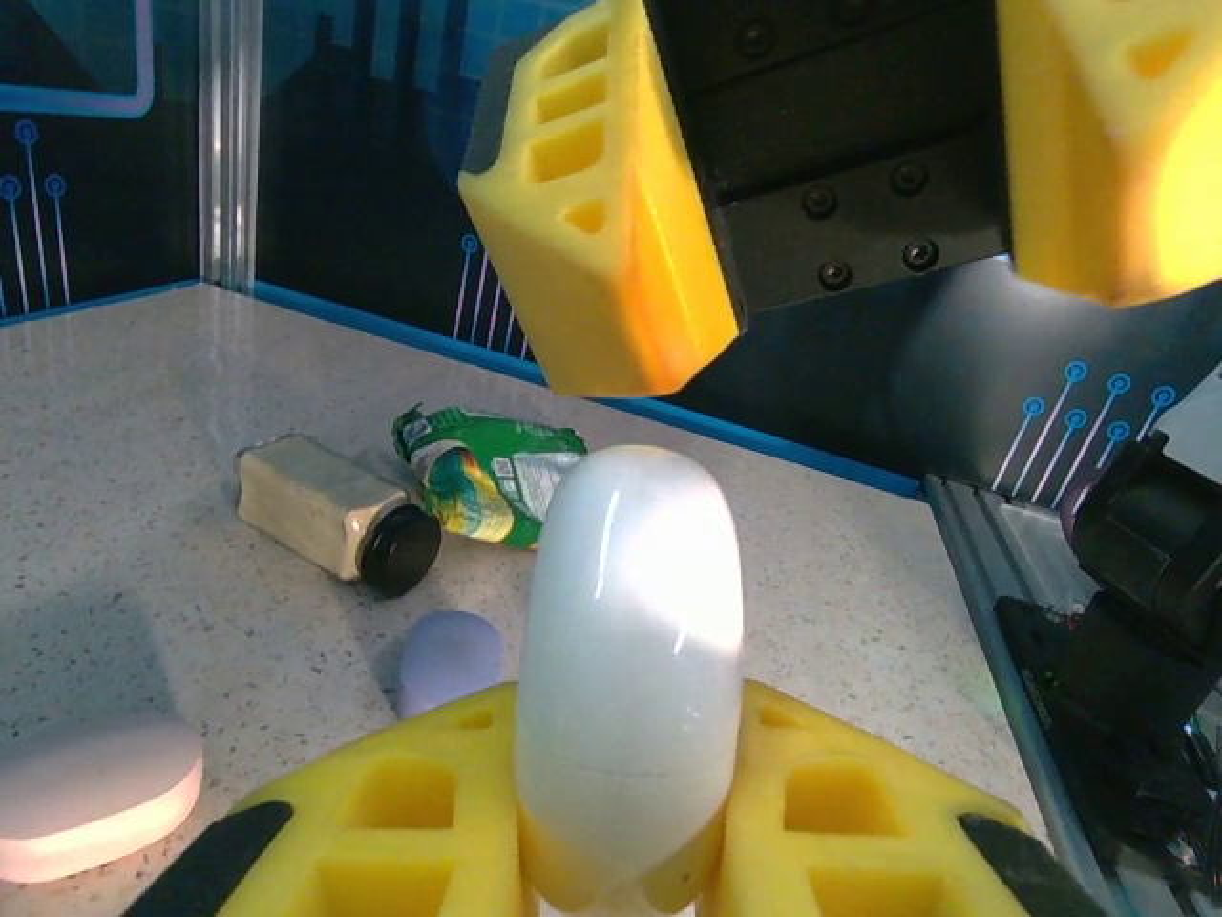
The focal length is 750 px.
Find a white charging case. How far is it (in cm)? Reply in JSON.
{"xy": [90, 793], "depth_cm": 21.7}
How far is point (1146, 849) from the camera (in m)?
0.318
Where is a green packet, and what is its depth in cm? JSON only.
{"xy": [489, 469], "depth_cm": 43.9}
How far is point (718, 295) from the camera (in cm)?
12.1
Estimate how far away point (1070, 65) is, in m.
0.070
